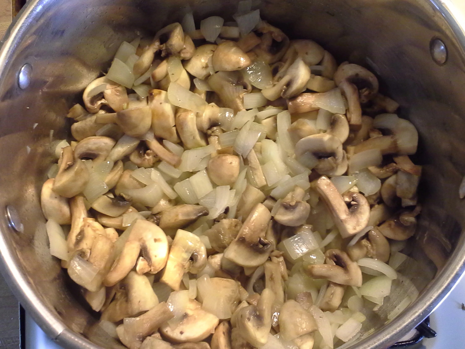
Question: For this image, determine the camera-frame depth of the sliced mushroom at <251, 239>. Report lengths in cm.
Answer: 29.1 centimetres

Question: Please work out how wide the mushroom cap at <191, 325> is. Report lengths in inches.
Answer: 1.1 inches

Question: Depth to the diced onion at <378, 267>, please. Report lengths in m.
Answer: 0.299 metres

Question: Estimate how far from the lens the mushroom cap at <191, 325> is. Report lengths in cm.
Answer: 27.1 centimetres

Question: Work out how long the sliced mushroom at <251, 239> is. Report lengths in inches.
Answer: 1.4 inches

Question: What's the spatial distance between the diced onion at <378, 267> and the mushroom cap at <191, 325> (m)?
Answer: 0.113 metres

